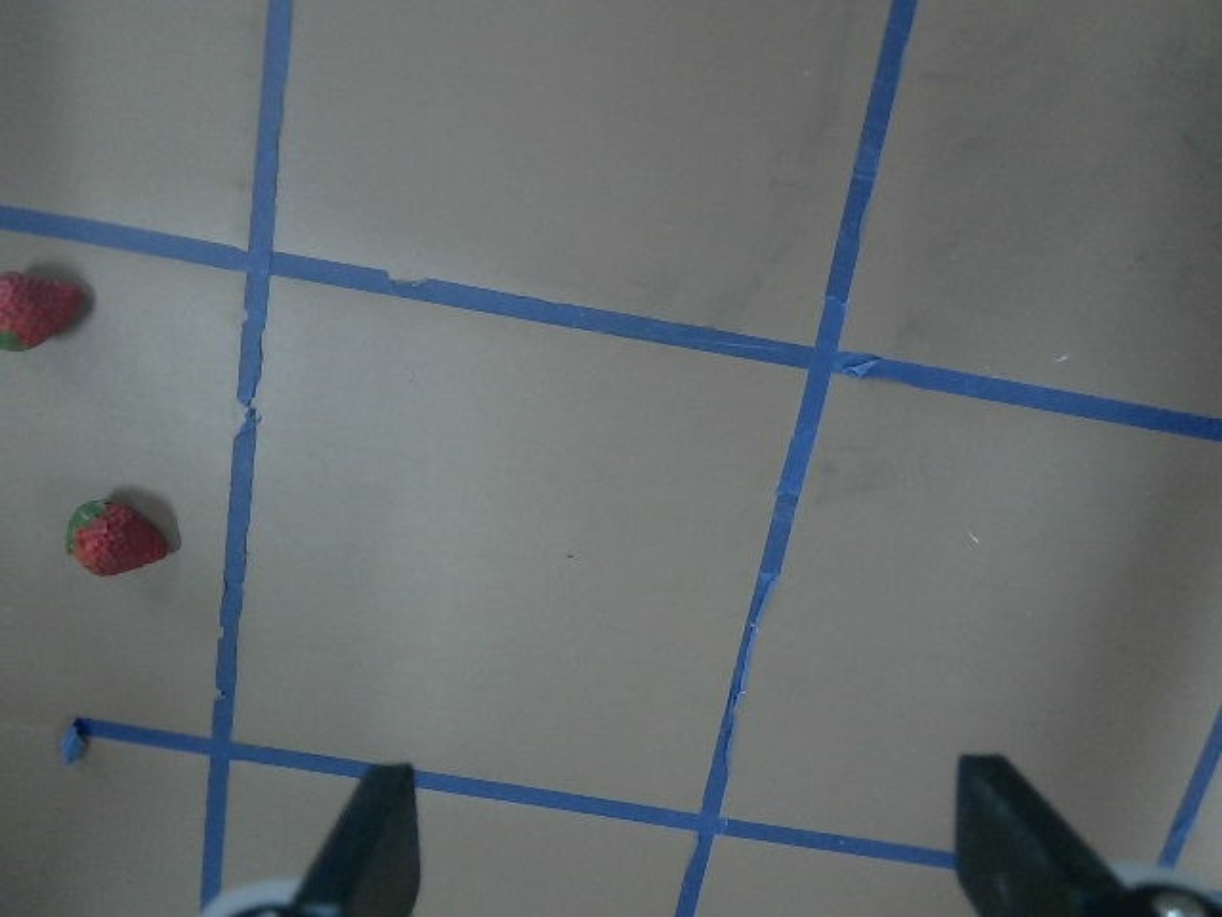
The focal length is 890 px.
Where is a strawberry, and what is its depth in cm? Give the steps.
Pixel: (111, 539)
Edge pixels: (117, 503), (117, 572)
Size in pixels = 572 - 503 = 69 px
Real size: about 3.0 cm
Depth = focal length * real size / size in pixels = 890 * 3.0 / 69 = 38.7 cm
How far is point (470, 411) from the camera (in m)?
0.387
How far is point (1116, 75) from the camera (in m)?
0.352
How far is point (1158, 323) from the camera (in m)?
0.378
